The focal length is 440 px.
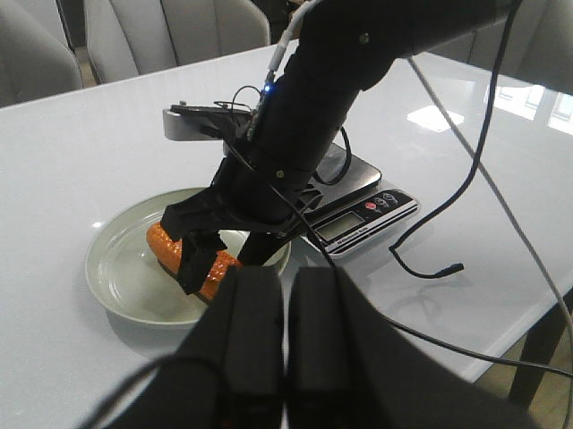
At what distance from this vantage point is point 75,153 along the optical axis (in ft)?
2.14

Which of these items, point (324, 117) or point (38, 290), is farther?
point (38, 290)

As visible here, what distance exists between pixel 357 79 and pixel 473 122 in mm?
514

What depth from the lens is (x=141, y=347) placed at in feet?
1.22

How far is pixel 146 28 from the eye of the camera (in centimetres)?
115.8

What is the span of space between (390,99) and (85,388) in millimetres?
654

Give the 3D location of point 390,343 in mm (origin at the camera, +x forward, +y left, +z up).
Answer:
(74, -17, -25)

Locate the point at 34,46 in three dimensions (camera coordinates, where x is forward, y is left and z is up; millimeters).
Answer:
(962, 549, 322)

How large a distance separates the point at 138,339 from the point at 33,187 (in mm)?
317

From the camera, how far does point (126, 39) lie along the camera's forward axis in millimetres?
1124

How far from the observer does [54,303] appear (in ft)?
1.35

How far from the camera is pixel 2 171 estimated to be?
0.61 meters

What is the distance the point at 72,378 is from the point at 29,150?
0.43 m

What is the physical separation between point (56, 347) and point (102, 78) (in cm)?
82.2

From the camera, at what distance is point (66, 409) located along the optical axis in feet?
1.08

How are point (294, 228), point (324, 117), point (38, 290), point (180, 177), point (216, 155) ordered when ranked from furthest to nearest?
point (216, 155) > point (180, 177) > point (38, 290) > point (294, 228) > point (324, 117)

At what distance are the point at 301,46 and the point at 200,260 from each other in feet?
0.58

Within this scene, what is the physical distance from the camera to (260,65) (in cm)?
95.0

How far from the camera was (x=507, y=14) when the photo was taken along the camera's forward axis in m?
0.26

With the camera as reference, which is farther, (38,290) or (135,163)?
(135,163)

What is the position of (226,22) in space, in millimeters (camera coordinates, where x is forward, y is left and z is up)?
(1224, 169, 477)

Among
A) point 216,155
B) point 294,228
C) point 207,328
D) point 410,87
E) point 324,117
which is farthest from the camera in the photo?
point 410,87

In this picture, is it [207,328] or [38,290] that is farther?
[38,290]
